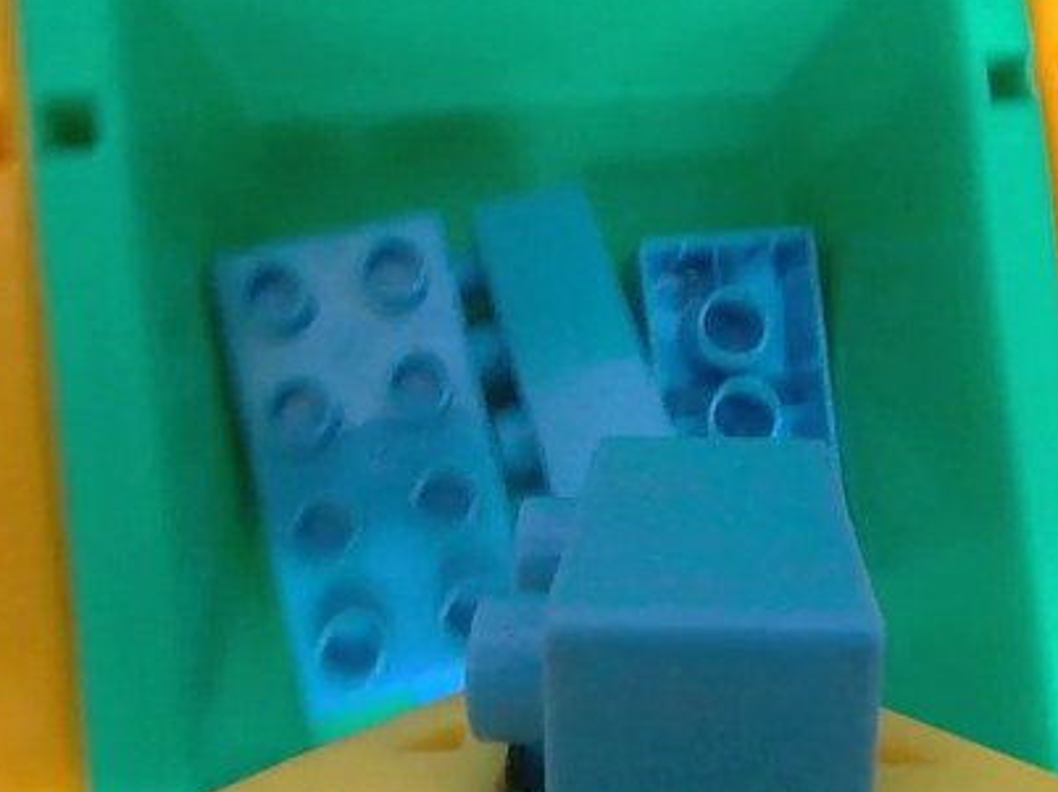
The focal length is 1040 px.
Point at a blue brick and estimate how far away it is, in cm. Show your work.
Position in the image: (375, 469)
Endpoints: (262, 497), (493, 447)
Span in pixels = sqrt((493 - 262)^2 + (497 - 447)^2) = 236 px
Physical span ≈ 3.1 cm
Depth = focal length * physical span / span in pixels = 1040 * 3.1 / 236 = 13.7 cm
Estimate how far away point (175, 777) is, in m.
0.109
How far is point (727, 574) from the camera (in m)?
0.062
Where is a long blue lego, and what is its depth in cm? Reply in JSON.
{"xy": [696, 653], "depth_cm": 5.8}
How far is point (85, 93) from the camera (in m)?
0.112
